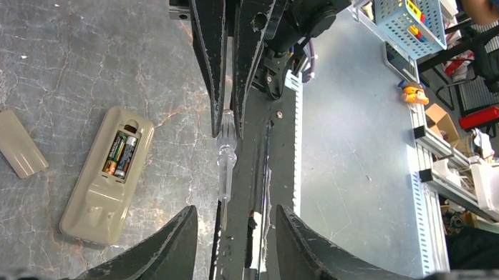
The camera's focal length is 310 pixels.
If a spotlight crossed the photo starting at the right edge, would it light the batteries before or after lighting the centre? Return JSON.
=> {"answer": "after"}
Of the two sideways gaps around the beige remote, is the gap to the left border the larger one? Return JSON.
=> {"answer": "no"}
